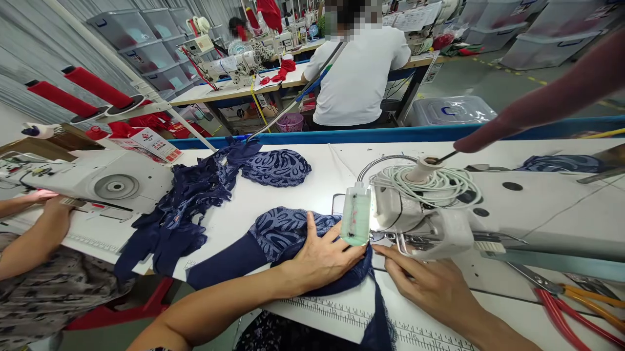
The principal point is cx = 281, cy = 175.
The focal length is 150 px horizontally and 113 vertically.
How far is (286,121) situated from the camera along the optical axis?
166.6 cm

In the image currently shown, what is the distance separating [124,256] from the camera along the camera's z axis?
1.233 feet

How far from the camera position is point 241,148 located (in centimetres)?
60.6

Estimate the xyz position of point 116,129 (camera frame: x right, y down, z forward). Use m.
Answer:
(-0.631, -0.233, 0.589)

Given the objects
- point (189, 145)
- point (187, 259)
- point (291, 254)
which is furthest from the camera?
point (189, 145)

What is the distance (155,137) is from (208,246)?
56.6cm

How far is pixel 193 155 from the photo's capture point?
0.69m

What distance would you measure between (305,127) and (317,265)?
1.92 metres

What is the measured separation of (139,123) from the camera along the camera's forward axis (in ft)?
6.29

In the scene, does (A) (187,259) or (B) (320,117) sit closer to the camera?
(A) (187,259)

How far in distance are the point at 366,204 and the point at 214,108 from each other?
2058 millimetres

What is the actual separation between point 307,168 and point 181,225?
0.37 metres

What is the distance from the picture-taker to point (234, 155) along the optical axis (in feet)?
1.89

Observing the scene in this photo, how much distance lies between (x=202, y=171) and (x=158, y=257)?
30.6 cm

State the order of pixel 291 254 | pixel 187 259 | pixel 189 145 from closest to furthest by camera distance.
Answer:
pixel 291 254 < pixel 187 259 < pixel 189 145

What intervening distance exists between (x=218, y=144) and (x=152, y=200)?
41.5cm

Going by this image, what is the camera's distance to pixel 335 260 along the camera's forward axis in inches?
9.63

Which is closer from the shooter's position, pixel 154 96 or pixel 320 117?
pixel 154 96

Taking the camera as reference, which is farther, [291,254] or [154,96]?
[154,96]

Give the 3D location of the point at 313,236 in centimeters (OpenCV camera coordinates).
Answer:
(5.9, 15.1, 28.2)

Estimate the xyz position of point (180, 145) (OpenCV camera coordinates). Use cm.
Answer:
(-56.2, -21.6, 85.8)

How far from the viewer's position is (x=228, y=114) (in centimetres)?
260.0

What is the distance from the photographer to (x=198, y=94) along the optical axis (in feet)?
4.87
